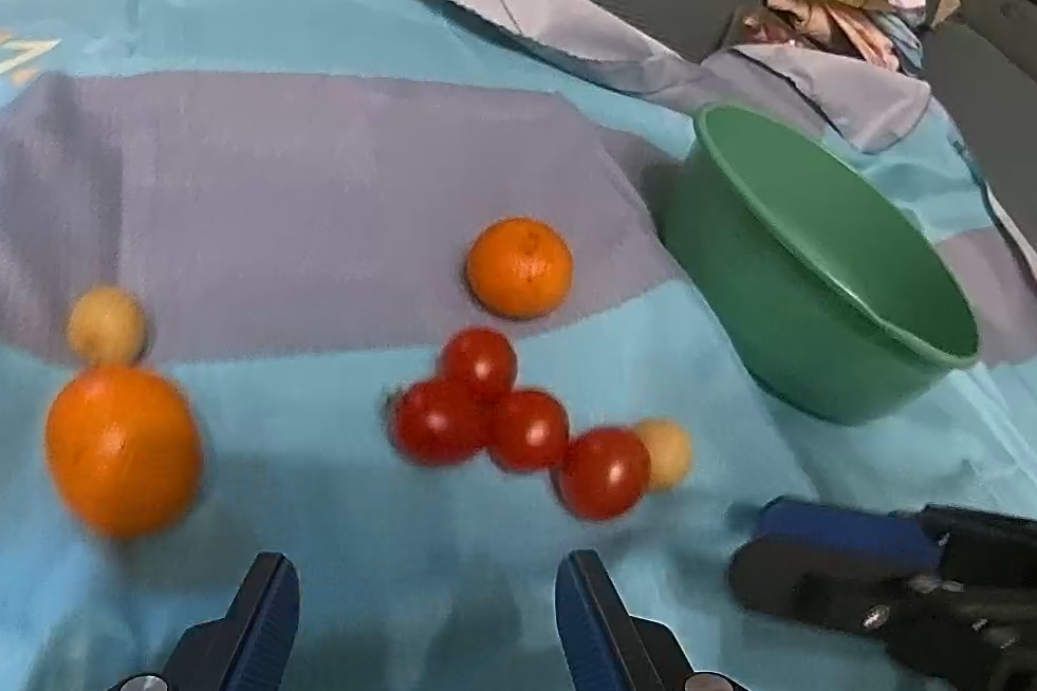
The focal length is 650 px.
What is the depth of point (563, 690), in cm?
16.3
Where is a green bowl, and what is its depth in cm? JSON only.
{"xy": [836, 300], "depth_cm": 23.1}
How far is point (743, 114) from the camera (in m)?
0.34
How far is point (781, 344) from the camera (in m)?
0.27
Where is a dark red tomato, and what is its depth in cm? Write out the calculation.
Location: (607, 463)
Endpoints: (557, 473), (649, 473)
Apparent size = 649 - 557 = 92 px
True size: about 3.0 cm
Depth = focal length * true size / apparent size = 650 * 3.0 / 92 = 21.2 cm
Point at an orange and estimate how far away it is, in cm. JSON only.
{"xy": [125, 458], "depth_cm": 14.1}
